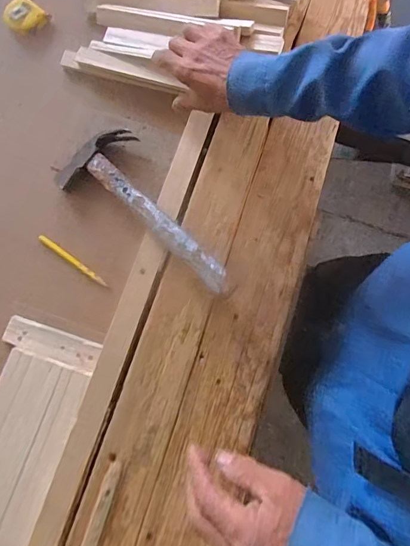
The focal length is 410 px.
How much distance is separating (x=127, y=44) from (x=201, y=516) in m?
0.544

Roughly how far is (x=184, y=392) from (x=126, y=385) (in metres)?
0.069

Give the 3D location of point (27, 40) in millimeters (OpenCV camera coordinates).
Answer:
(-277, -362, 575)

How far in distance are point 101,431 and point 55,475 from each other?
0.207 ft

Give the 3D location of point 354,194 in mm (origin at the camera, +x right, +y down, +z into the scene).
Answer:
(504, -276, 1324)

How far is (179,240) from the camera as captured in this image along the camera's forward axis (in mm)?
519

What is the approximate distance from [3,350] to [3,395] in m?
0.052

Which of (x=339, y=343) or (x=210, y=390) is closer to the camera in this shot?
(x=210, y=390)

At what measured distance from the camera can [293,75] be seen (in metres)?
0.384

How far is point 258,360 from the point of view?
577 millimetres

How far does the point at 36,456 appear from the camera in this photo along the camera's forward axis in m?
0.581

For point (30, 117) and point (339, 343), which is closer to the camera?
point (30, 117)

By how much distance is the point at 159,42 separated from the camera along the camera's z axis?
51.4 centimetres

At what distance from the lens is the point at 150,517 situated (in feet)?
1.869

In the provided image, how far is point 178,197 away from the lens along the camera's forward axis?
551 millimetres

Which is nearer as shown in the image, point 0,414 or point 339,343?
point 0,414

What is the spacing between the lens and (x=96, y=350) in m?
0.592

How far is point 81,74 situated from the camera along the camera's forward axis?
57.9 cm

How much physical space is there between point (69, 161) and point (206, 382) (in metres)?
0.350

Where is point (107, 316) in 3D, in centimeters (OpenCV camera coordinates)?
(-12.5, 4.1, 59.0)

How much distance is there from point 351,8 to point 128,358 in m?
0.603
